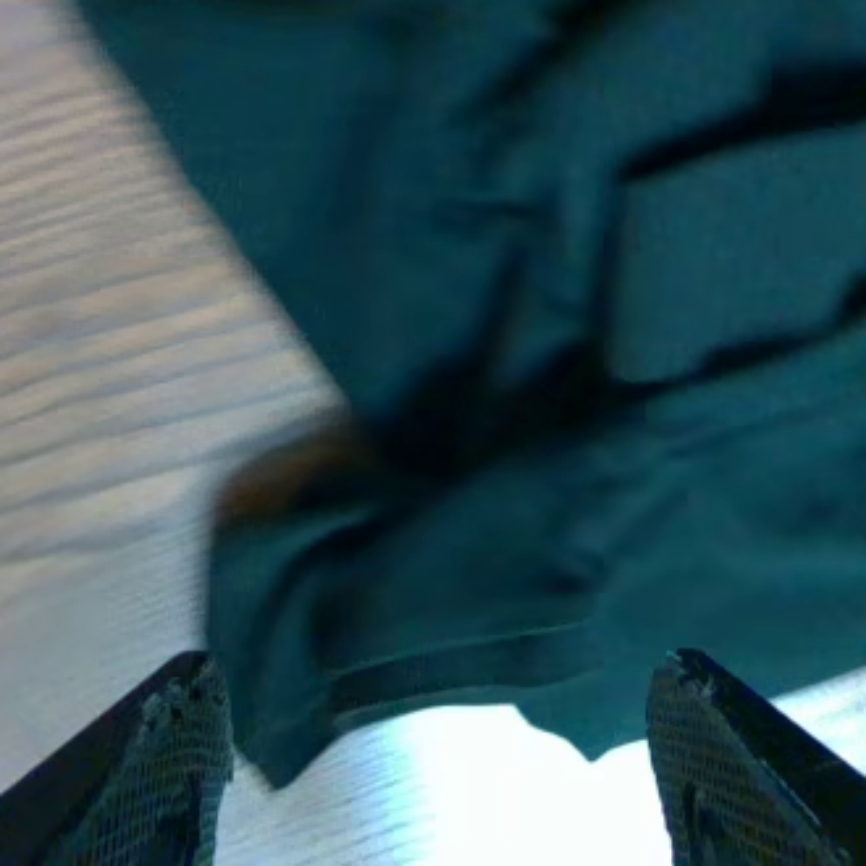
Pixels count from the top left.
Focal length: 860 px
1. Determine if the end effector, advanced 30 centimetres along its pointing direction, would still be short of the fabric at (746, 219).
no
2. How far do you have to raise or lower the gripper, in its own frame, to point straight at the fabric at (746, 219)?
up: 0.2 centimetres
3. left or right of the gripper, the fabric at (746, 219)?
right
